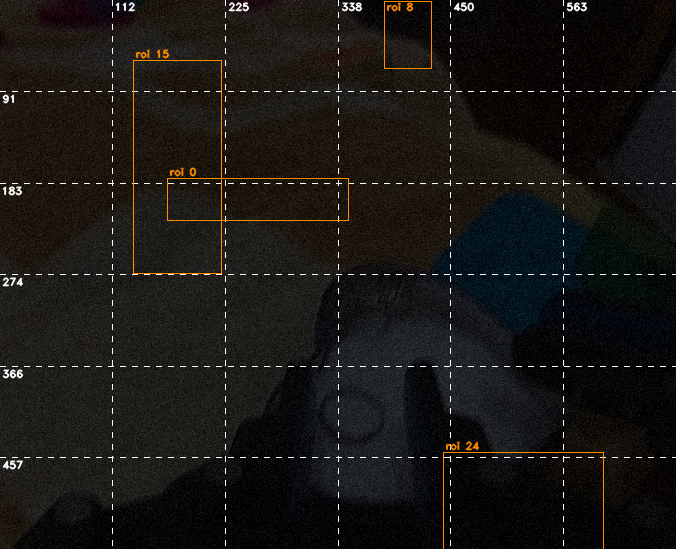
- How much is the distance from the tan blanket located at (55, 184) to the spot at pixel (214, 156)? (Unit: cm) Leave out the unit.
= 8.5
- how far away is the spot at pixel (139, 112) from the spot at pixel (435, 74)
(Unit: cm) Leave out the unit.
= 32.6
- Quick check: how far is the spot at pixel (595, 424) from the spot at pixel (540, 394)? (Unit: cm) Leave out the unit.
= 4.4
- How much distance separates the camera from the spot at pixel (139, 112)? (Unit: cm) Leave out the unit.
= 25.0
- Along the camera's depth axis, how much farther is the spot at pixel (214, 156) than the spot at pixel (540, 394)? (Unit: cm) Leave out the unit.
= 9.0
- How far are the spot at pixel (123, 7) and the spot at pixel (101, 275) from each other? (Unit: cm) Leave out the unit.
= 47.5
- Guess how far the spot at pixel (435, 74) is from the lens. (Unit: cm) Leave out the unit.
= 47.2
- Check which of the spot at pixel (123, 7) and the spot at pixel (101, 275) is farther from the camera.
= spot at pixel (123, 7)
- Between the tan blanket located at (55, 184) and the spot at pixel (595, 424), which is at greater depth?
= tan blanket located at (55, 184)
